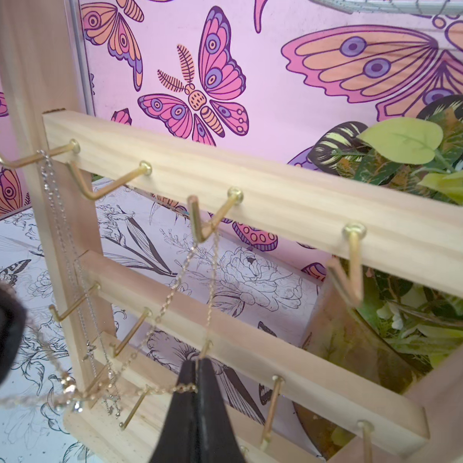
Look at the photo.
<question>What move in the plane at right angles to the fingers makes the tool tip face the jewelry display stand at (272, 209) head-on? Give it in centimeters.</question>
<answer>2.6 cm to the right, 5.2 cm up</answer>
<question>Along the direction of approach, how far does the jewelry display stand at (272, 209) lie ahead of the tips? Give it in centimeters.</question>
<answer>2.2 cm</answer>
